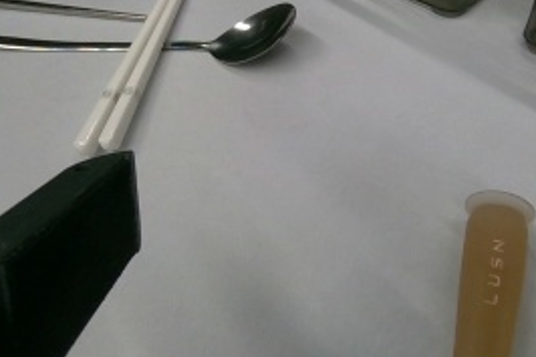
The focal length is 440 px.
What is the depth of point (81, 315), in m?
0.071
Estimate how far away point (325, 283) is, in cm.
14.0
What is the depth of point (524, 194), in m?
0.153
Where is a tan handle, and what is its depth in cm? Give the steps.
Position in the image: (488, 287)
Edges: (461, 281), (523, 286)
Span in pixels = sqrt((523 - 461)**2 + (286 - 281)**2) = 62 px
Physical span ~ 1.7 cm
Depth = focal length * physical span / span in pixels = 440 * 1.7 / 62 = 12.1 cm
